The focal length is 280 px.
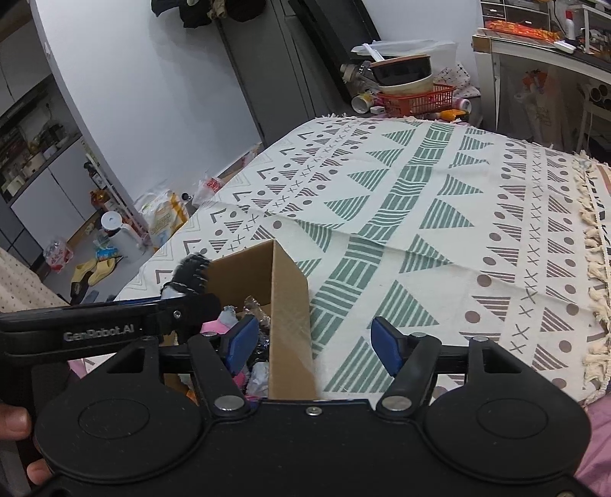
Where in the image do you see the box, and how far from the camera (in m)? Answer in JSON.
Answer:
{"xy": [248, 275], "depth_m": 0.334}

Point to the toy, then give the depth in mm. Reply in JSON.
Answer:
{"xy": [189, 275], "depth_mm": 184}

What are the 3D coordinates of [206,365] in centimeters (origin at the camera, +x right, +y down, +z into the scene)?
(-3.0, 3.1, 7.1)

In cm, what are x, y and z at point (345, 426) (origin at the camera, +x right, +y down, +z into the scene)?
(0.7, 3.5, 5.0)

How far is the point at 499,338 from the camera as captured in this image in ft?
0.801

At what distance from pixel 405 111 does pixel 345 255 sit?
0.463 metres

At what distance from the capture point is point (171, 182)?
1.364m

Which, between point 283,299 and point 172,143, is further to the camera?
point 172,143

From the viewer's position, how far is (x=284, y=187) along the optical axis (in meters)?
0.567

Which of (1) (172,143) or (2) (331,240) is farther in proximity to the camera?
(1) (172,143)

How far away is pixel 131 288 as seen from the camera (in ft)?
1.610

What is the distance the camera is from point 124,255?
4.356 feet

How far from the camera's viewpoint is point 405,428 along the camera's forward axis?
0.048 metres

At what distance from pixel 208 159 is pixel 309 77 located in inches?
28.62

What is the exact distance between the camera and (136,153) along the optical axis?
1.158 metres

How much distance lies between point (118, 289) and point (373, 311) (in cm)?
142.9

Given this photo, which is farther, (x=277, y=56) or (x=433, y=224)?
(x=277, y=56)

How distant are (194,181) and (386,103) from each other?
1.190 meters

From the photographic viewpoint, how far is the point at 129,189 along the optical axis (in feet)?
3.901
